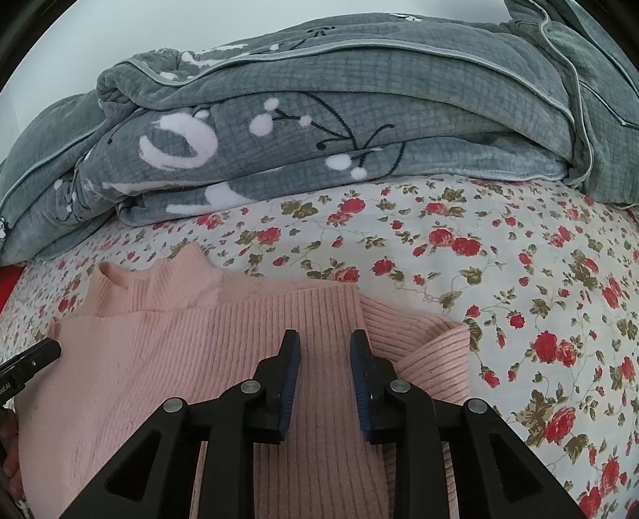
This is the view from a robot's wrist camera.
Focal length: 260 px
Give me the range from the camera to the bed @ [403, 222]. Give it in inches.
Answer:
7.4in
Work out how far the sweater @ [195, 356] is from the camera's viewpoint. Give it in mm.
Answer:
124mm
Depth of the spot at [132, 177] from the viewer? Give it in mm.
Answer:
221mm
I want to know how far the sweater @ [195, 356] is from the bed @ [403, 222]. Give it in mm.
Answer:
169mm
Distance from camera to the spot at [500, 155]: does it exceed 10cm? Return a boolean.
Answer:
True
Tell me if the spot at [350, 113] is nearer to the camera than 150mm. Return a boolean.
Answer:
False
